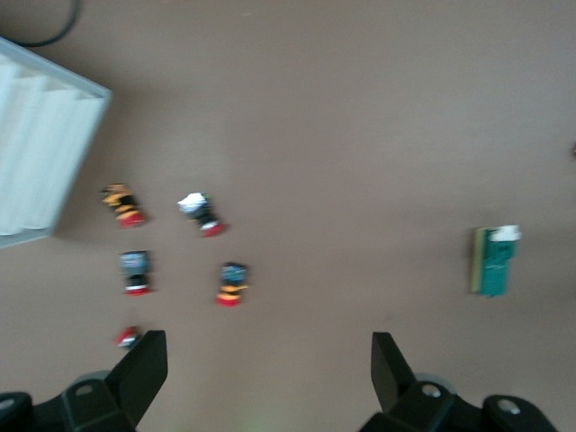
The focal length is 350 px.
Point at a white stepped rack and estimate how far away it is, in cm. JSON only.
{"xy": [36, 153], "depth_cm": 51.4}
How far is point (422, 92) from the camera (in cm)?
60.8
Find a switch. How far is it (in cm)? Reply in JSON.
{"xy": [494, 261], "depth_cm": 61.2}
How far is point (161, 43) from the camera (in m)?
0.593
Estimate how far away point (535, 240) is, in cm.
64.5
